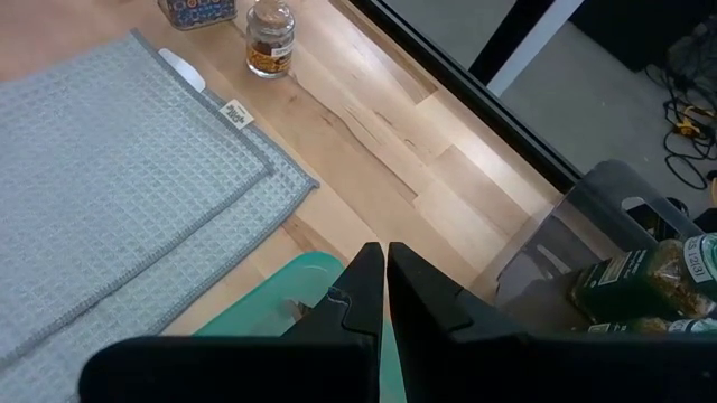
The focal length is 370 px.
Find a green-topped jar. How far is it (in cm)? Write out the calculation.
Location: (655, 281)
Edges: (642, 249), (645, 315)
Size in pixels = sqrt((645 - 642)^2 + (315 - 249)^2) = 66 px
Actual size ≈ 4.7 cm
Depth = focal length * actual size / size in pixels = 370 * 4.7 / 66 = 26.3 cm
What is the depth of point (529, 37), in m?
1.206
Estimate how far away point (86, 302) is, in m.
0.223
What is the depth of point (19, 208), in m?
0.236
